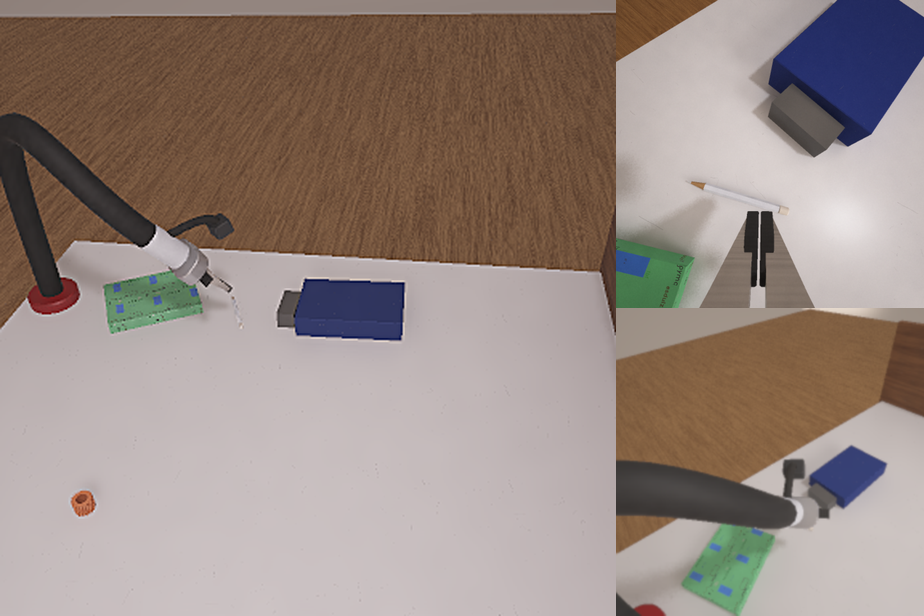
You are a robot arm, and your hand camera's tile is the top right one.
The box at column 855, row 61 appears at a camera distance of 17.4 centimetres.
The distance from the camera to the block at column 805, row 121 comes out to 15.8 centimetres.
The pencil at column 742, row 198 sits 15.4 centimetres from the camera.
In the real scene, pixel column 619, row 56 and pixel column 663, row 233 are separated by 129.8 centimetres, point to point.
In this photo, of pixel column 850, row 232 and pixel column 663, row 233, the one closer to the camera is pixel column 663, row 233.
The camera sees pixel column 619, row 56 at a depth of 96.9 centimetres.
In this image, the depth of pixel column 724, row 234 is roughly 15.0 centimetres.
